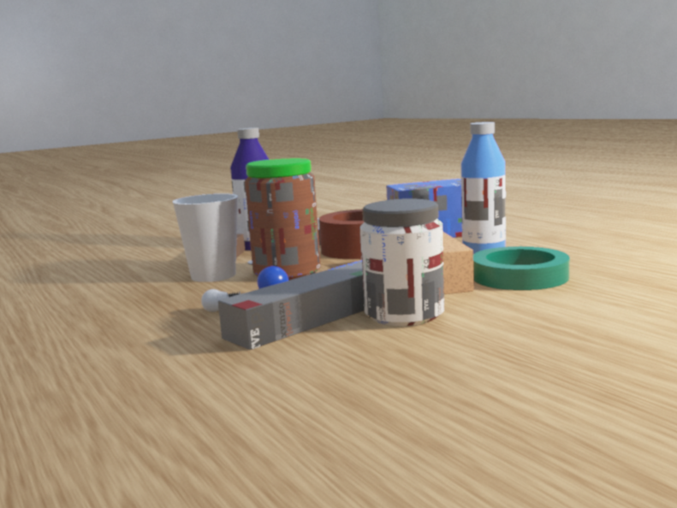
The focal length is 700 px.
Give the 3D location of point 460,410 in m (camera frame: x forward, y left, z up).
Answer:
(0.480, -0.083, -0.108)

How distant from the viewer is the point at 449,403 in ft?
1.61

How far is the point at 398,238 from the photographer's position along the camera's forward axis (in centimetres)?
63.0

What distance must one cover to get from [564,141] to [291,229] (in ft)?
5.88

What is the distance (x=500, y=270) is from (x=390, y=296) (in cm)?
16.2

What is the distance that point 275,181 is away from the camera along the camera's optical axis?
80.7cm

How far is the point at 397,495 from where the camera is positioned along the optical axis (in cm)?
38.5

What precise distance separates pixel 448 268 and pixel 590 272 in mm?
179

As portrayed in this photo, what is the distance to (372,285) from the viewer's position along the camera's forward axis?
65.5 centimetres

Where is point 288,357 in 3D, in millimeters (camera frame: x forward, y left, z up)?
(595, 43, -89)

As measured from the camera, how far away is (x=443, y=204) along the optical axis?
99.8 centimetres

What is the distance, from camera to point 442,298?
666 mm

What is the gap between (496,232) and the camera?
901 mm

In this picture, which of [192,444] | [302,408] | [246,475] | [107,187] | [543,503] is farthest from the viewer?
[107,187]

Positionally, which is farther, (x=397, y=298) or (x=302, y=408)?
(x=397, y=298)

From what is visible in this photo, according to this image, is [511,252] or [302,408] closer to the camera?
[302,408]

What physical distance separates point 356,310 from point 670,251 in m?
0.43
